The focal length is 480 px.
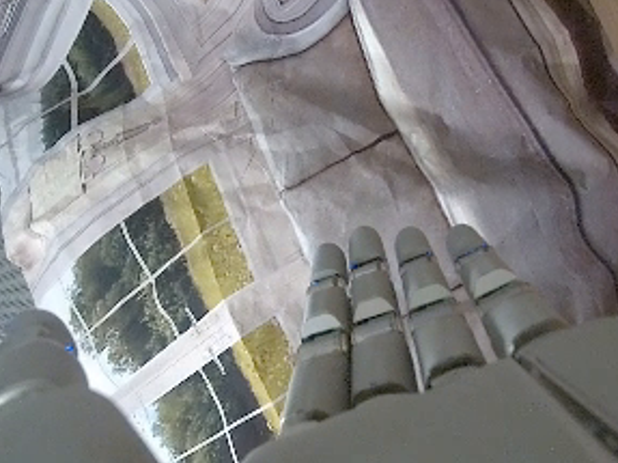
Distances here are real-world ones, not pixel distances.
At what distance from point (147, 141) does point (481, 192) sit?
405 millimetres

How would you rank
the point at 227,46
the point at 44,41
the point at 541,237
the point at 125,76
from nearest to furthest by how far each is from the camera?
1. the point at 541,237
2. the point at 227,46
3. the point at 125,76
4. the point at 44,41

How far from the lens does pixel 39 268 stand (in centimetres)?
66.5

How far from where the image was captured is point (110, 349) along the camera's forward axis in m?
0.60

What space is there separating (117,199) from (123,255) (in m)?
0.06

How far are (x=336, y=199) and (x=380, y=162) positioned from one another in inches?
2.34

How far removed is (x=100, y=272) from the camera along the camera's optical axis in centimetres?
60.2

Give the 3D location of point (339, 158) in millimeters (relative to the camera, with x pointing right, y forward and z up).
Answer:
(35, 538, 71)

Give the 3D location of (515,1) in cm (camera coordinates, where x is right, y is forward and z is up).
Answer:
(21.2, 50.4, 21.3)

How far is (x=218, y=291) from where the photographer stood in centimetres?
52.7

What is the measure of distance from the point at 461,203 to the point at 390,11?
0.21m

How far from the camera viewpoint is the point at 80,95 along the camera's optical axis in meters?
0.76

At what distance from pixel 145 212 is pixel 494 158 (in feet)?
1.30

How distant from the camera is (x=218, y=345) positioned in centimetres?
53.5

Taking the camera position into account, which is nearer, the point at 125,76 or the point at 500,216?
the point at 500,216

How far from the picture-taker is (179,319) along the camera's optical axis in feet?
1.82

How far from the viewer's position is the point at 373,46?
56.9 centimetres

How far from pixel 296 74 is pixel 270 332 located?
0.955ft

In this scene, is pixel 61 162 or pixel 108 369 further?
pixel 61 162

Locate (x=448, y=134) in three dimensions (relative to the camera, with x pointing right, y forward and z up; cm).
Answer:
(15.3, 52.7, 9.5)

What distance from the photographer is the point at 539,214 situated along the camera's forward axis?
480 millimetres

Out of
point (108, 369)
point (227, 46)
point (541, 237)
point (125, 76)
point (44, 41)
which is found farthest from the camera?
point (44, 41)
